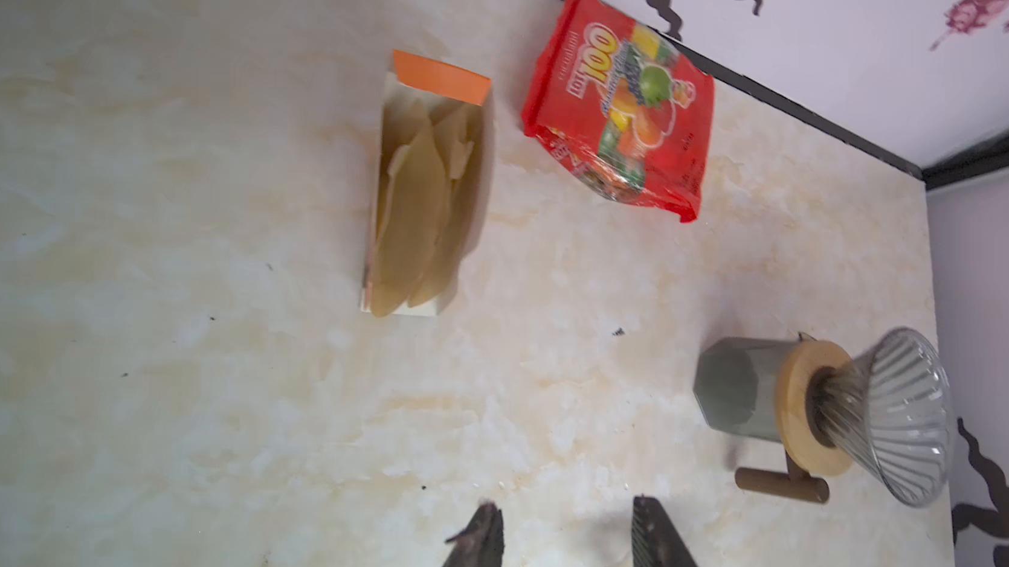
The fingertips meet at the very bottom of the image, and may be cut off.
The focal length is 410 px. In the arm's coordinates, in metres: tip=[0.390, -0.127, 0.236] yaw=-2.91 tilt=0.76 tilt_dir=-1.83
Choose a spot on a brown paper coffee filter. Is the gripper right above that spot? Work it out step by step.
Brown paper coffee filter: at (419, 186)
Spot straight below the gripper: (433, 427)
Error right in the picture ≈ -0.027 m
Error up in the picture ≈ 0.132 m
Picture right, in the arm's axes = (cos(yaw), sin(yaw)) = (cos(-2.91), sin(-2.91)) = (-0.973, -0.230)
Picture up, in the arm's axes = (-sin(yaw), cos(yaw)) = (0.230, -0.973)
Move = error right × picture right + error up × picture up = -0.027 × (-0.973, -0.230) + 0.132 × (0.230, -0.973) = (0.057, -0.122) m
Target = tip + move = (0.390, -0.127) + (0.057, -0.122) = (0.447, -0.249) m
Distance to move = √(0.057² + (-0.122)²) = 0.135 m
Lined up (within 0.02 m)? 0.135 ≥ 0.02, so no
